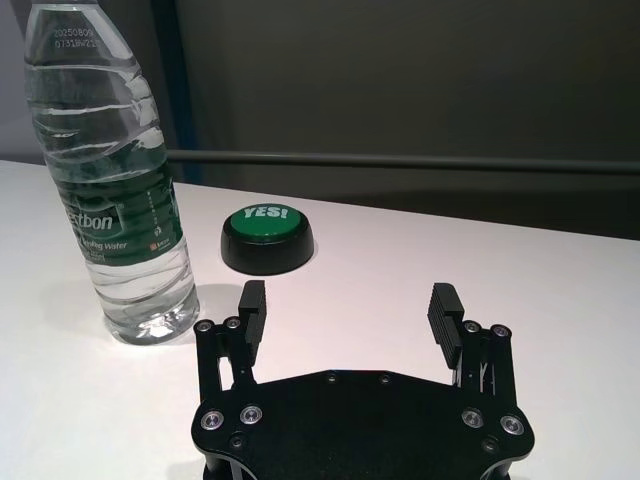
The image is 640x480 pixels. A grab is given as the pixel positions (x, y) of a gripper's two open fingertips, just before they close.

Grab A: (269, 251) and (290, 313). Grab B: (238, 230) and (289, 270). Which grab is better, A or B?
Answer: B

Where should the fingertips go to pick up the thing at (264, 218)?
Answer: [[218, 253], [315, 239]]

